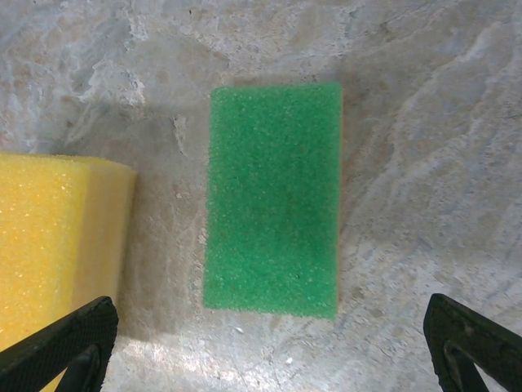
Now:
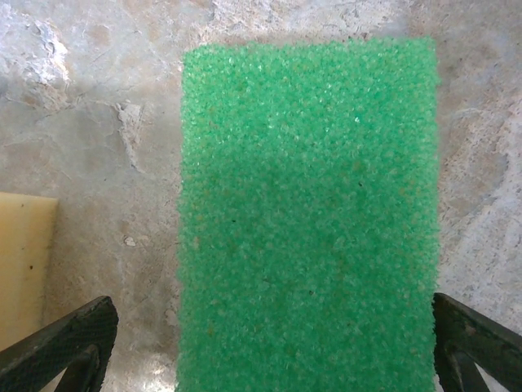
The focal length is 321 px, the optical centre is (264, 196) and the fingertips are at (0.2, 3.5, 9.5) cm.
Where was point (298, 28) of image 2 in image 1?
[276, 72]
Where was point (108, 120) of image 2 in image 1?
[167, 126]
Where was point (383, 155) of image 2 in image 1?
[312, 142]
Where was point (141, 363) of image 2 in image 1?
[184, 265]
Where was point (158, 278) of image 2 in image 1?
[194, 216]
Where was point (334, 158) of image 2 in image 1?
[287, 144]
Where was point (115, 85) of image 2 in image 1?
[171, 106]
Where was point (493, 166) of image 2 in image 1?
[384, 150]
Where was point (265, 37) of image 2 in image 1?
[257, 77]
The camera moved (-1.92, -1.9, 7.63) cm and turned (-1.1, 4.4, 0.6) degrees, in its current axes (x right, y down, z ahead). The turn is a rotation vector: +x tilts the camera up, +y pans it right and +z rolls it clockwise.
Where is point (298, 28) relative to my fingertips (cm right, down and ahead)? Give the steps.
Match in image 1: (276, 72)
Lens distortion: small
Without the rotation = (276, 72) rotated by (1.1, -4.4, -0.6) degrees = (250, 65)
Parallax in x = 250 - 298 = -48 px
Pixels from centre = 250 - 264 = -14 px
Depth = (focal length * move right - pixels from centre * move ahead) / parallax = (321 * (-1.92) - (-14) * 7.63) / (-48) = (-616.32 - (-106.82)) / (-48) = -509.5 / (-48) = 10.6 cm
Right of the camera = (x - centre x) * depth / focal length = (298 - 264) * 10.6 / 321 = 1.1 cm
Down from the camera = (y - centre y) * depth / focal length = (28 - 196) * 10.6 / 321 = -5.5 cm
From the fingertips = (right, down, depth) - fingertips = (1.1, -5.5, 10.6) - (0.2, 3.5, 9.5) = (0.9, -9.0, 1.1) cm
Between the fingers? no
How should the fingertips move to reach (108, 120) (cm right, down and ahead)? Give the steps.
Match in image 1: (167, 126)
Lens distortion: small
Without the rotation = (167, 126) rotated by (1.1, -4.4, -0.6) degrees = (138, 119)
Parallax in x = 138 - 108 = 30 px
Pixels from centre = 138 - 264 = -126 px
Depth = (focal length * move right - pixels from centre * move ahead) / parallax = (321 * (-1.92) - (-126) * 7.63) / 30 = (-616.32 - (-961.38)) / 30 = 345.06 / 30 = 11.5 cm
Right of the camera = (x - centre x) * depth / focal length = (108 - 264) * 11.5 / 321 = -5.6 cm
Down from the camera = (y - centre y) * depth / focal length = (120 - 196) * 11.5 / 321 = -2.7 cm
From the fingertips = (right, down, depth) - fingertips = (-5.6, -2.7, 11.5) - (0.2, 3.5, 9.5) = (-5.8, -6.2, 2.0) cm
Between the fingers? no
